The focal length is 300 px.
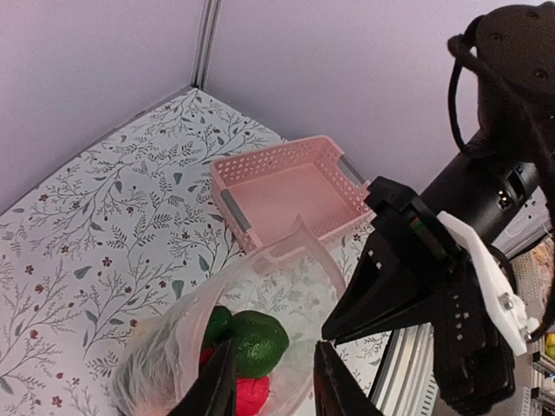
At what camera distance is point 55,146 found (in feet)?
1.512

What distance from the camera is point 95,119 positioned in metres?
0.531

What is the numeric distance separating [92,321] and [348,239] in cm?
49.0

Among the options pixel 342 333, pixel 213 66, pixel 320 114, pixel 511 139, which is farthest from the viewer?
pixel 213 66

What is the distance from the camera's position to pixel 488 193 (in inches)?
5.37

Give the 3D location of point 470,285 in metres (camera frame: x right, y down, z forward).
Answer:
(0.078, 0.032, 0.097)

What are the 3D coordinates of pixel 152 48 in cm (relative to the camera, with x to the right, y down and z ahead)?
(-27.3, -34.6, 55.9)

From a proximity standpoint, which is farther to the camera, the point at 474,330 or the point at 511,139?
the point at 511,139

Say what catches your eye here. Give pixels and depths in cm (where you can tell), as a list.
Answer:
- basket [286, 186]: 62.1 cm
- bag [290, 286]

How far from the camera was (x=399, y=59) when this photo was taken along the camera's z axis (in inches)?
20.60

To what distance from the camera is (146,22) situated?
49.0cm

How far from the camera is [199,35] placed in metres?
0.672

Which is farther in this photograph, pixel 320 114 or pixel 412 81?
pixel 320 114

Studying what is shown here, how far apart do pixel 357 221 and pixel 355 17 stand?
417 mm

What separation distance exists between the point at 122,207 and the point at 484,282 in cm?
52.8

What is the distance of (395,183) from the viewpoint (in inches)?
5.96

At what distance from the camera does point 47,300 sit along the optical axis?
344 millimetres

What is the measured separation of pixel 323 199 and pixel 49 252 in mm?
544
